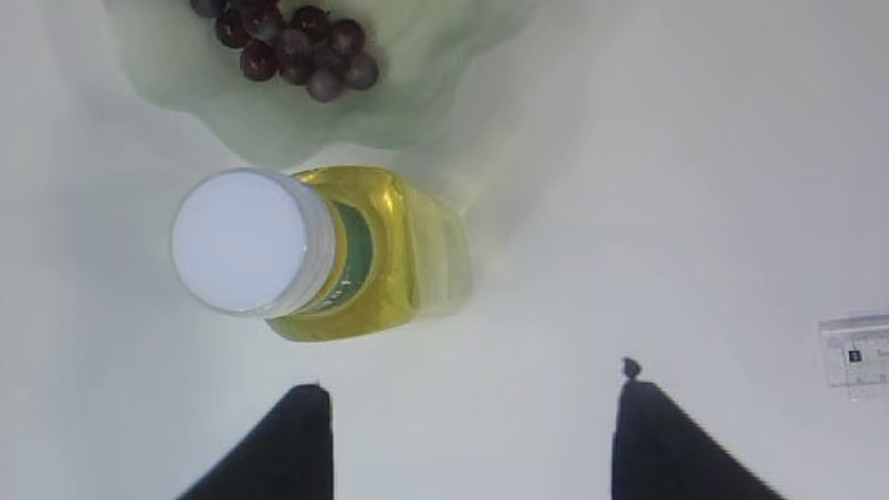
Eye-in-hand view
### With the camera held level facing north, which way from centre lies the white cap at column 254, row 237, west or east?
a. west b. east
a.

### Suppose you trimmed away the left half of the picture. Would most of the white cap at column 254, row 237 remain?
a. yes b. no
b.

